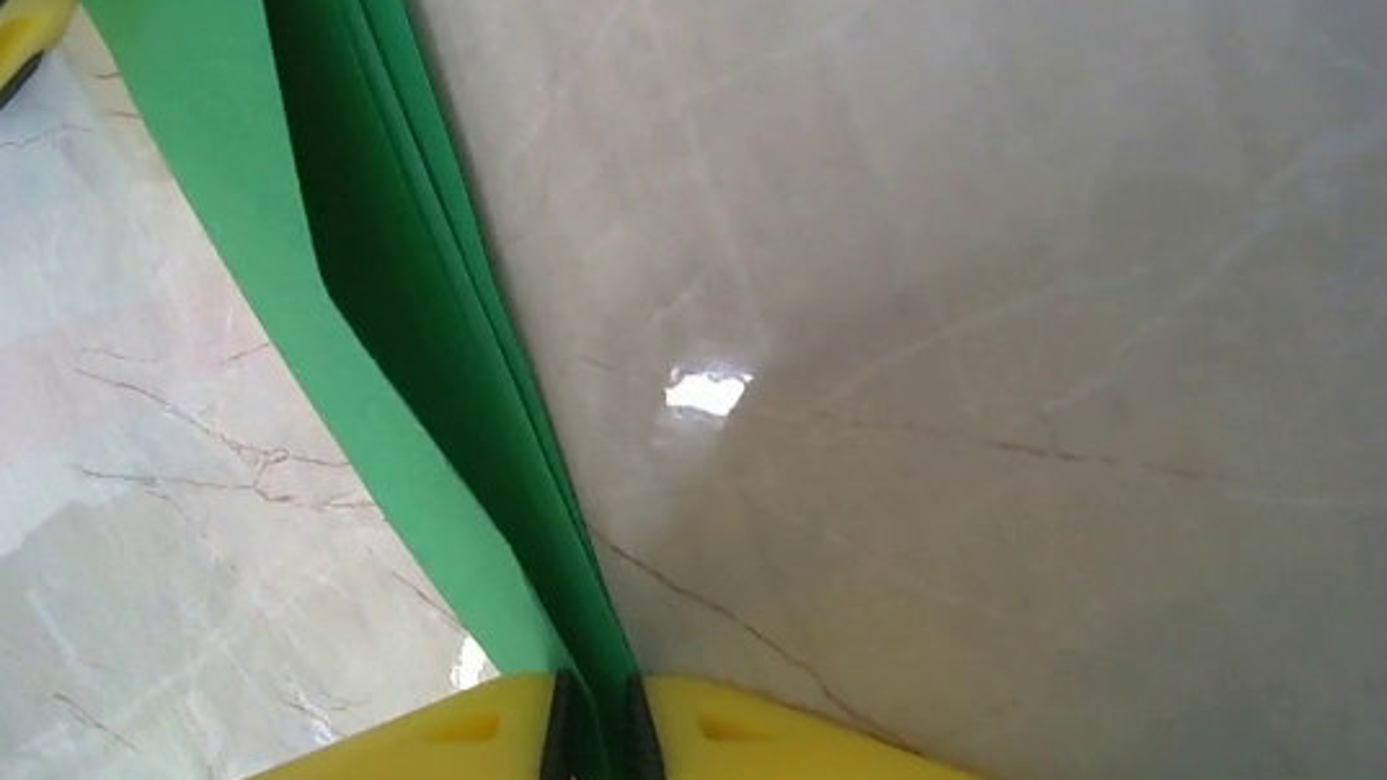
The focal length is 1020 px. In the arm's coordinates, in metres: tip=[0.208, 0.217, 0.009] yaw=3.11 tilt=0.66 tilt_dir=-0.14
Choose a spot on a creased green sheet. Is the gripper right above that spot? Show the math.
Creased green sheet: pixel (308, 151)
Spot straight below the gripper: (603, 724)
Offset right in the picture ~ -0.033 m
Offset up in the picture ~ 0.049 m
Picture right, in the arm's axes = (cos(yaw), sin(yaw)) = (cos(3.11), sin(3.11)) = (-1.000, 0.032)
Picture up, in the arm's axes = (-sin(yaw), cos(yaw)) = (-0.032, -1.000)
Move = offset right * picture right + offset up * picture up = -0.033 * (-1.000, 0.032) + 0.049 * (-0.032, -1.000) = (0.031, -0.050) m
New position = tip + move = (0.208, 0.217) + (0.031, -0.050) = (0.239, 0.167) m
Length of the move = sqrt(0.031**2 + (-0.050)**2) = 0.059 m
Lined up (within 0.02 m)? 0.059 >= 0.02, so no
